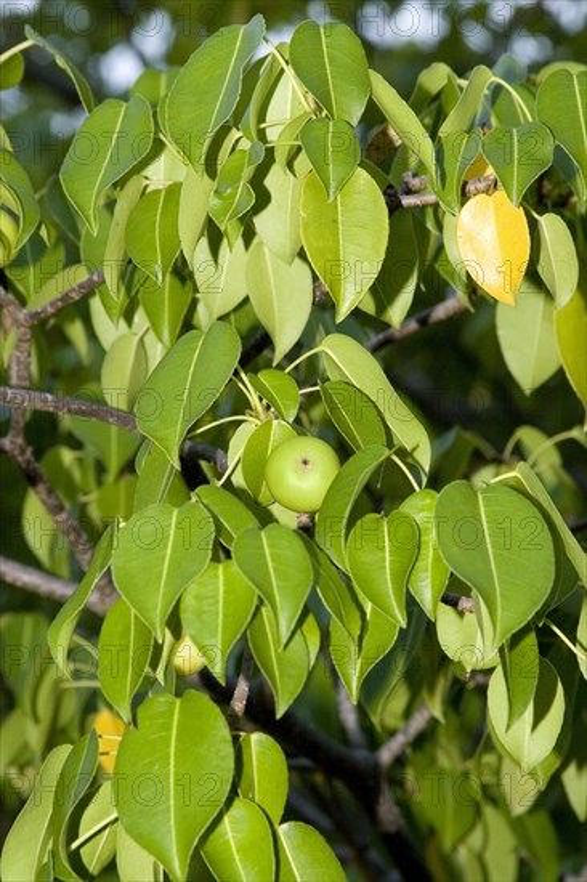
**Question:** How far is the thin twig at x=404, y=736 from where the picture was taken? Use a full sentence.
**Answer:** The camera's distance to the thin twig at x=404, y=736 comes out to 1.179 m.

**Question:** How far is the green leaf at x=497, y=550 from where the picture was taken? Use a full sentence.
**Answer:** The camera's distance to the green leaf at x=497, y=550 comes out to 0.769 m.

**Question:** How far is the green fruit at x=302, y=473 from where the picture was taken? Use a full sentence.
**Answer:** The camera's distance to the green fruit at x=302, y=473 comes out to 0.805 m.

